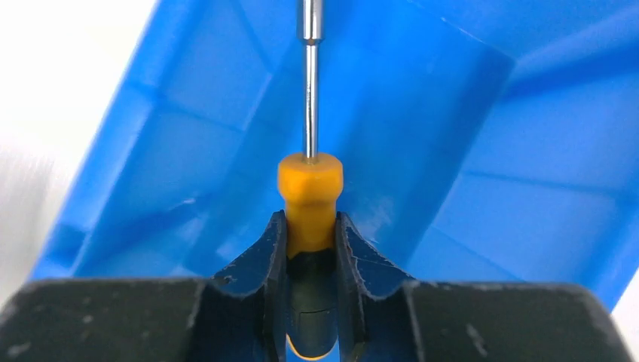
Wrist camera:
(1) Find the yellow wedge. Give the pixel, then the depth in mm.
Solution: I can't see the yellow wedge here.
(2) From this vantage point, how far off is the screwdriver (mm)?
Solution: 116 mm.
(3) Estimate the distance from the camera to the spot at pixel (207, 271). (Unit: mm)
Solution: 208 mm.
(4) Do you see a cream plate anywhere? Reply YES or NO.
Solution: NO.
